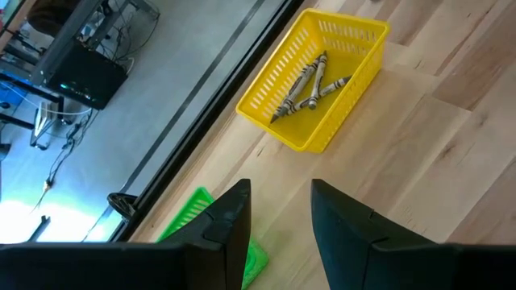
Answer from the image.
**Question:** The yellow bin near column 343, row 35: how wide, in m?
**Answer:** Approximately 0.160 metres.

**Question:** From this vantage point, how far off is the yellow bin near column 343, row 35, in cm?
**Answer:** I'd estimate 29.9 centimetres.

